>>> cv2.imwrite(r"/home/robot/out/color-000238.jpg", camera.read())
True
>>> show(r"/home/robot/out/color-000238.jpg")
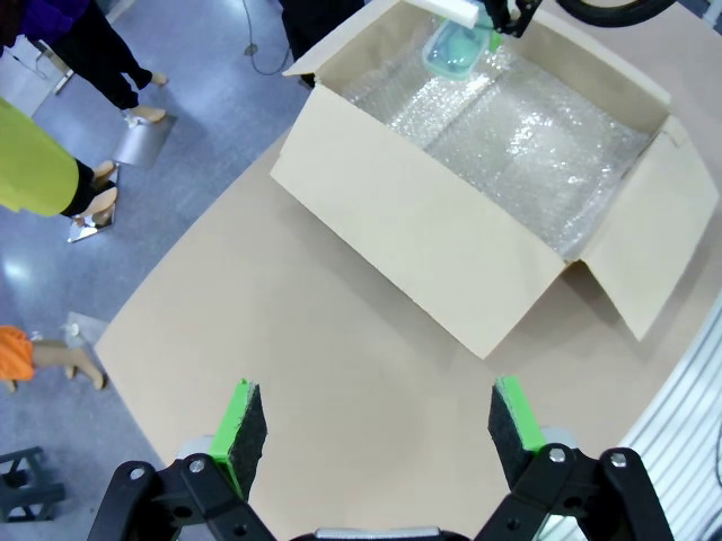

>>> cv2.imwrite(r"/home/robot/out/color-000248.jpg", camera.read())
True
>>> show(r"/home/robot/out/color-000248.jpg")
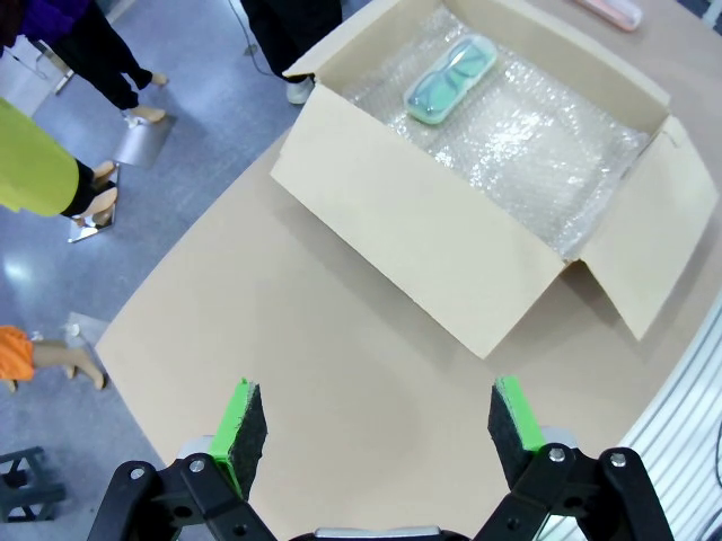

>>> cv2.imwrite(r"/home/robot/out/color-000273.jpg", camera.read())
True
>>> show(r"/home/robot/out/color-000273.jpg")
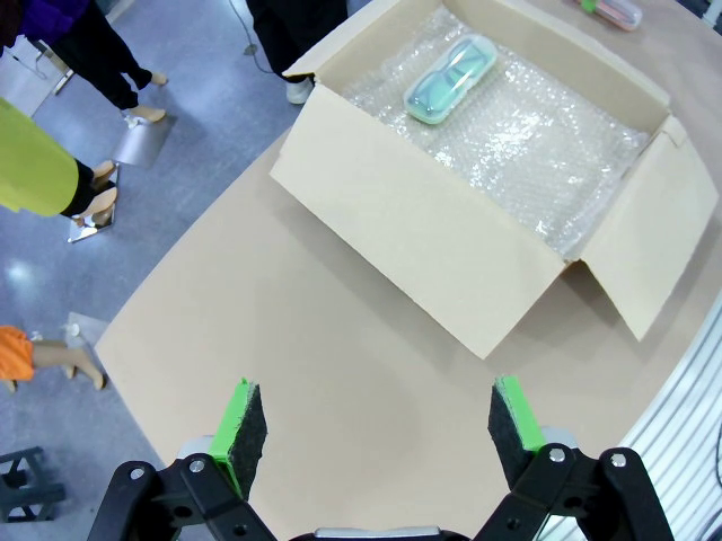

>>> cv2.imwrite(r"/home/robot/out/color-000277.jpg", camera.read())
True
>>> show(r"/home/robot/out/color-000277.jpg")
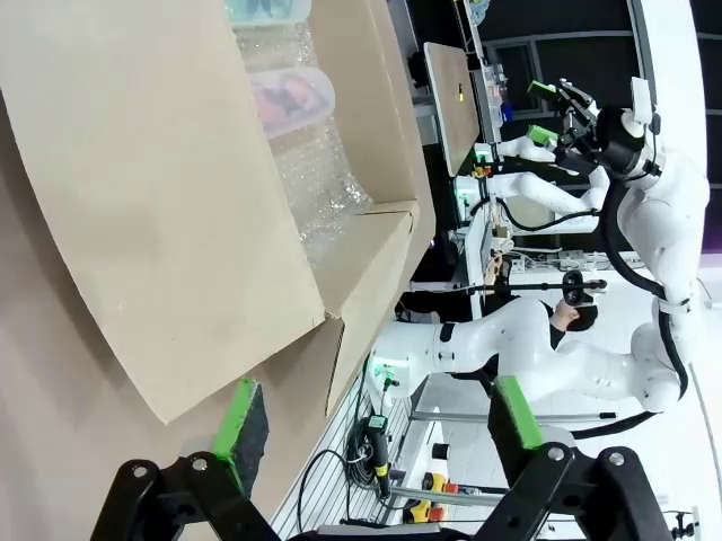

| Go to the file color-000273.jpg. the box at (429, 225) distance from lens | 15.9 inches |
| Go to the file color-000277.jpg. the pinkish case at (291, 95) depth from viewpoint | 15.1 inches |
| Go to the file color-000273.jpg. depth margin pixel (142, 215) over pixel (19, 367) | 19.9 inches |
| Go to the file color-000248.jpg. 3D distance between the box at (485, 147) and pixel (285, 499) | 19.8 inches |
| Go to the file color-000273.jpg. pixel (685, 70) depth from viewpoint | 18.3 inches |
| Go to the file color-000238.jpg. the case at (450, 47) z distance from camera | 16.0 inches |
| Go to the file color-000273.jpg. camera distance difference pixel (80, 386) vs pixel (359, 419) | 42.5 inches |
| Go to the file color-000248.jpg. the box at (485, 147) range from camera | 19.3 inches |
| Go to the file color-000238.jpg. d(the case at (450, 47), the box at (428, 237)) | 8.8 inches |
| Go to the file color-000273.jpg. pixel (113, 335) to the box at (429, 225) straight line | 18.7 inches |
